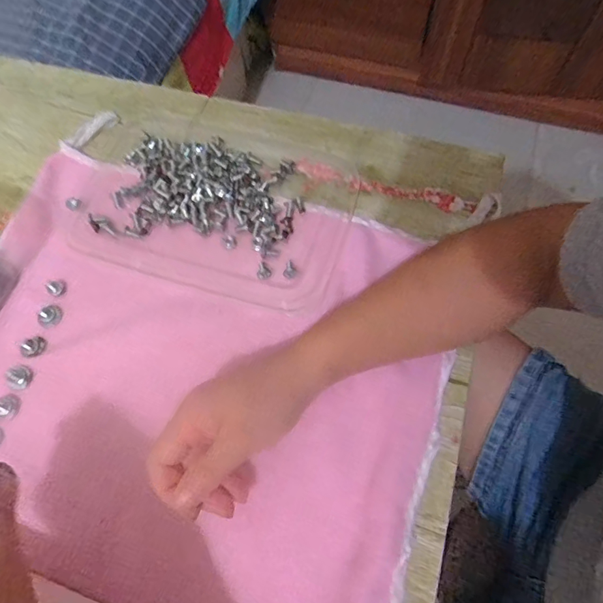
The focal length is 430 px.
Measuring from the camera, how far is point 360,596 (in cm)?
25.8

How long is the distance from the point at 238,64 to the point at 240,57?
3.5cm

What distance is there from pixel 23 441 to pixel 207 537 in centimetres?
15.0

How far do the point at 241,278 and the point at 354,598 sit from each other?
0.757 ft

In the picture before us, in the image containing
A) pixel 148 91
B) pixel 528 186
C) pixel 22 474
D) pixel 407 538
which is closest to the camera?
pixel 407 538

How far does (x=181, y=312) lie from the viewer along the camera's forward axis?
339 mm

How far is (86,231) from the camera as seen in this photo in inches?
14.56

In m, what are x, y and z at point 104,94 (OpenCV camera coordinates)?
(-0.204, -0.214, 0.447)

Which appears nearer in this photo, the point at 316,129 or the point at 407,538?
the point at 407,538

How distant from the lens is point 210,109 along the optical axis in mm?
426

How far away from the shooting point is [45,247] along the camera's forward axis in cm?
36.9

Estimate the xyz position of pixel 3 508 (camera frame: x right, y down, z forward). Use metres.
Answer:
(-0.147, 0.102, 0.214)

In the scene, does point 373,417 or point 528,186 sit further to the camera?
point 528,186

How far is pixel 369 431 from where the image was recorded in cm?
29.9

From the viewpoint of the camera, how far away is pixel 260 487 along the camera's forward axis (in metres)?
0.293

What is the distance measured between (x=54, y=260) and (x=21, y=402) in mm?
118

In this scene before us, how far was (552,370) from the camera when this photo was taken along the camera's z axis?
430 mm

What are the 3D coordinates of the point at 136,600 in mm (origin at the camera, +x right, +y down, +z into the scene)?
(-103, 186, 269)

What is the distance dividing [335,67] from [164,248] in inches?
61.82

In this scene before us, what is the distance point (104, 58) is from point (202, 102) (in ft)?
1.198

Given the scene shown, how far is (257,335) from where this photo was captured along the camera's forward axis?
32.9cm

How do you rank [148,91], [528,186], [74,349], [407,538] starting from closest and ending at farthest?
1. [407,538]
2. [74,349]
3. [528,186]
4. [148,91]
